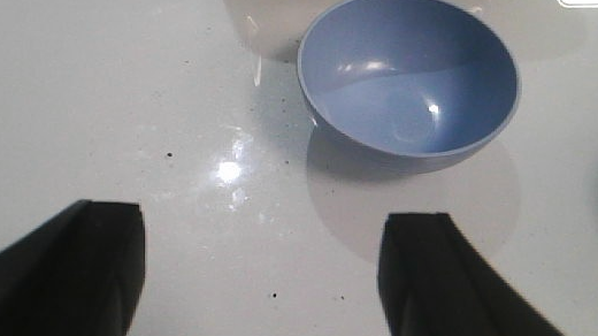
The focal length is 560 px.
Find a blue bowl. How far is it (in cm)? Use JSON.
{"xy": [406, 78], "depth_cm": 40.7}
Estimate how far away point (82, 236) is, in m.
0.101
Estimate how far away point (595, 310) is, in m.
0.313
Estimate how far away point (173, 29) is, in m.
0.447
